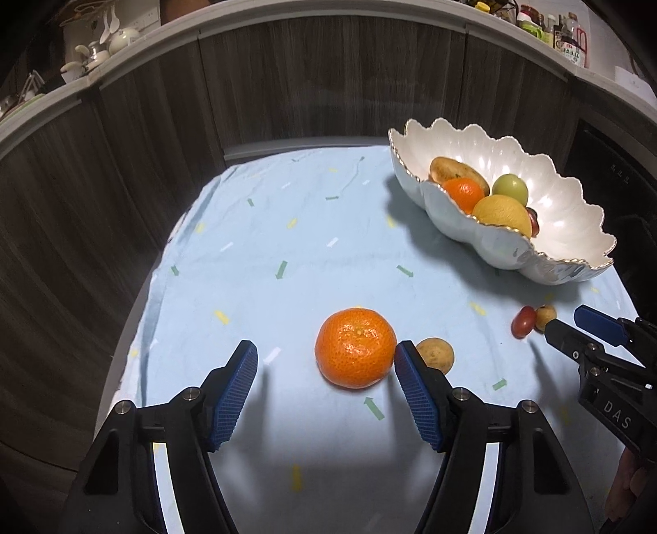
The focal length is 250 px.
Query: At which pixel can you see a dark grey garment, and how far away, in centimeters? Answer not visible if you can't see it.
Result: not visible
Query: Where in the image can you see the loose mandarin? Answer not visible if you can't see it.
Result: (354, 347)
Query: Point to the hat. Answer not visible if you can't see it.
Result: not visible
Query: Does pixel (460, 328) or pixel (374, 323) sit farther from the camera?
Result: pixel (460, 328)
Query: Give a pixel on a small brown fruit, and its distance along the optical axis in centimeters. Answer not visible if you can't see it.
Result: (436, 354), 12.8 cm
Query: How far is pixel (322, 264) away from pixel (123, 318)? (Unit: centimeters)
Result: 77.6 cm
